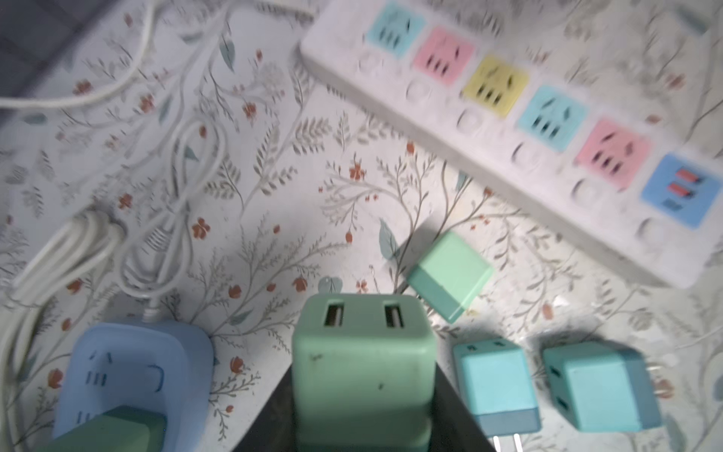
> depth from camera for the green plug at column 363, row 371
Close to 67mm.
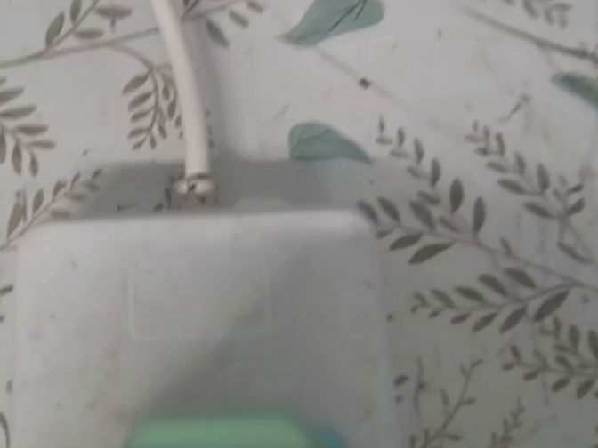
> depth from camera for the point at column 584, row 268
Close to 170mm.
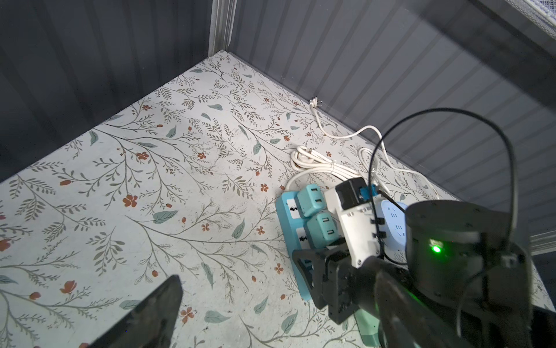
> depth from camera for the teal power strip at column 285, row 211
Close to 328mm.
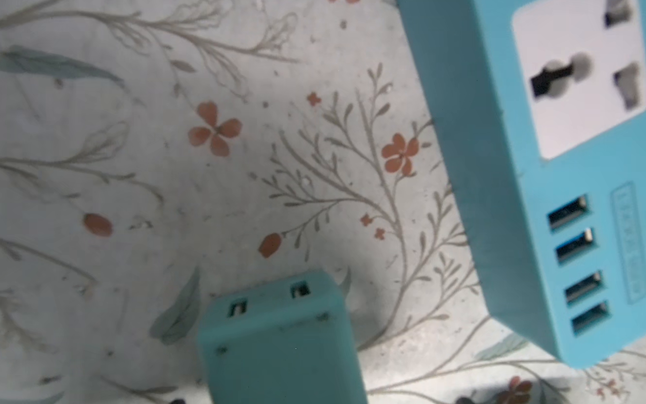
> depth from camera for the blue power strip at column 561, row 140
Close to 84mm.
